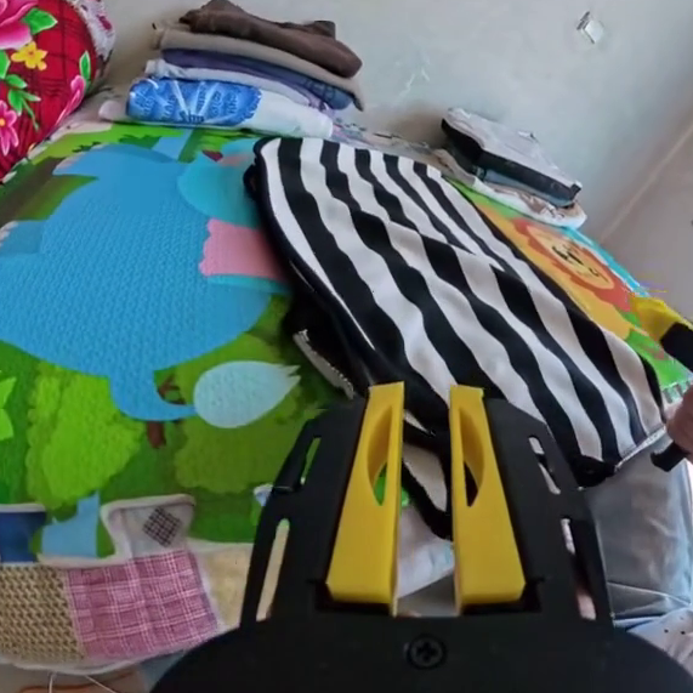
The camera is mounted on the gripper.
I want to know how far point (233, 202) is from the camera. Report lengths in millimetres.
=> Approx. 378 mm.
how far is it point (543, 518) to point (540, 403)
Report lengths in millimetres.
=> Approx. 238 mm.
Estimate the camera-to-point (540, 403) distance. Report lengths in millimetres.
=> Approx. 262 mm.
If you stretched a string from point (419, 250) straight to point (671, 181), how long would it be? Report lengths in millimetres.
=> Approx. 2076 mm.
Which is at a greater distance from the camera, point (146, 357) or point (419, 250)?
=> Point (419, 250).
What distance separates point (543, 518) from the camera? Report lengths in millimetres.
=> Approx. 61 mm.
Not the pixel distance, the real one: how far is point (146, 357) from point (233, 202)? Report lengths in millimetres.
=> Approx. 240 mm.
